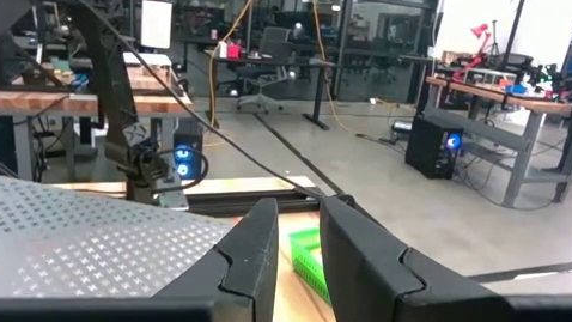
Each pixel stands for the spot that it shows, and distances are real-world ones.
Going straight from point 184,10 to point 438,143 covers 3.11 m.
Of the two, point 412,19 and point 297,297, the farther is point 412,19.
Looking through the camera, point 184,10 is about 4.42 m away.
